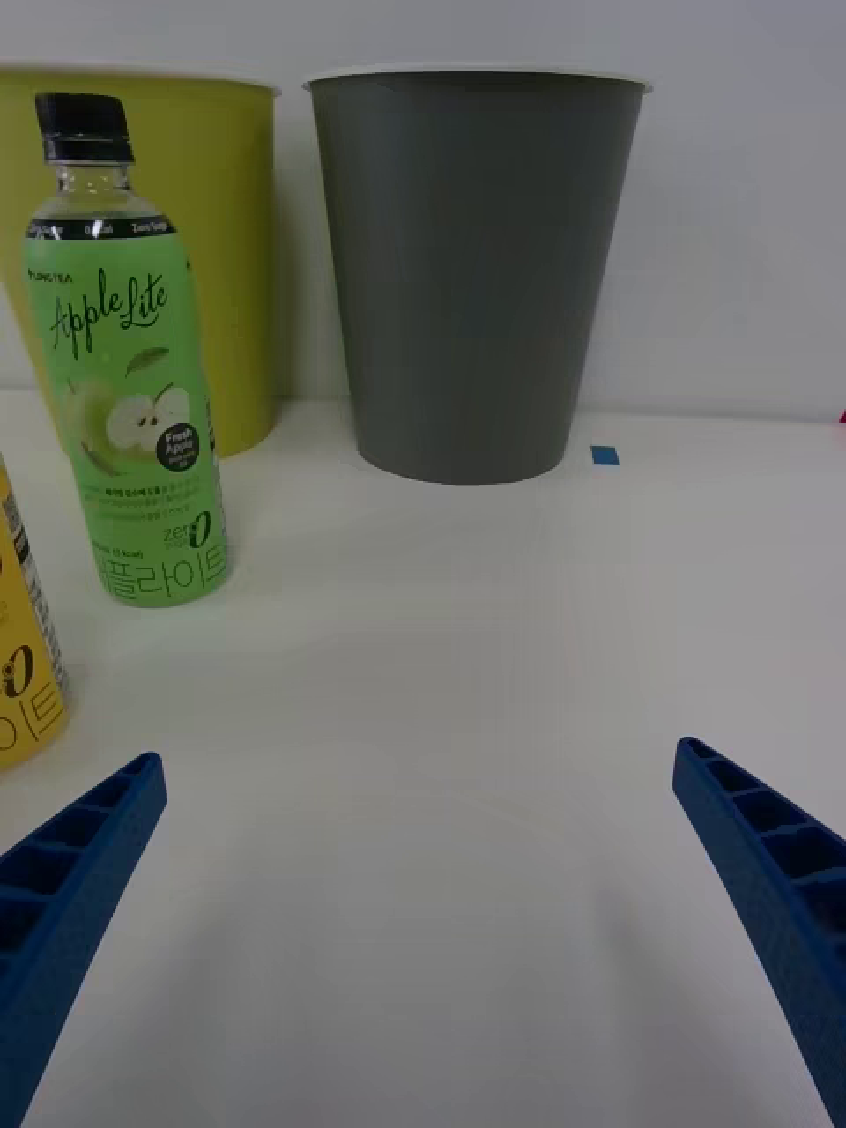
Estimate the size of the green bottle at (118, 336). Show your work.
Real size: about 20.2 cm
Opposite edges: (80, 95), (161, 605)
Size in pixels = sqrt((161 - 80)^2 + (605 - 95)^2) = 516 px
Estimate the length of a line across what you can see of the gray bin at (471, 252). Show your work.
Real size: about 22.5 cm
Opposite edges: (478, 69), (478, 482)
Size in pixels = 482 - 69 = 413 px
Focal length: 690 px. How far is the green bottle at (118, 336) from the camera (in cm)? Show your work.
Distance = focal length * real size / size in pixels = 690 * 20.2 / 516 = 27.0 cm
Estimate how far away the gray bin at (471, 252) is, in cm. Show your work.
Distance = focal length * real size / size in pixels = 690 * 22.5 / 413 = 37.6 cm
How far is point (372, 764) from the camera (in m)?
0.25
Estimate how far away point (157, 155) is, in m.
0.37
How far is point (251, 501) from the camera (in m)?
0.43
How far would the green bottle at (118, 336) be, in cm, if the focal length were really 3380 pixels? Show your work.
Distance = focal length * real size / size in pixels = 3380 * 20.2 / 516 = 132.3 cm
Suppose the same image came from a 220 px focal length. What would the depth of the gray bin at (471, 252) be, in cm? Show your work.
Distance = focal length * real size / size in pixels = 220 * 22.5 / 413 = 12.0 cm
